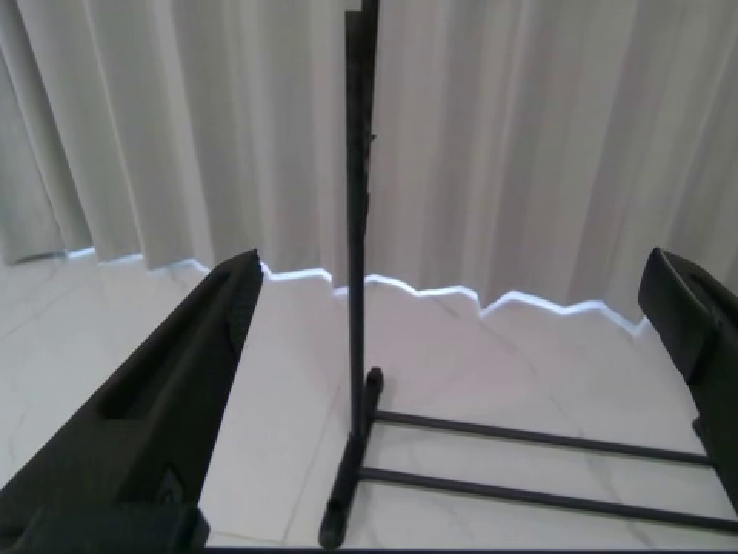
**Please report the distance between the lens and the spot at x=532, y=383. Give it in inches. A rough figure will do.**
44 in

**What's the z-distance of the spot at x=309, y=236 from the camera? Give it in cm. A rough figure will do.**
144 cm

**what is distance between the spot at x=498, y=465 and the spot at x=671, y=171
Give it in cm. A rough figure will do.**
81 cm

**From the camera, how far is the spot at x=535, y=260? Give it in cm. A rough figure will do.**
135 cm

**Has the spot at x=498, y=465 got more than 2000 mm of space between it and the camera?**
no

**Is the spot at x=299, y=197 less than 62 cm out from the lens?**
no

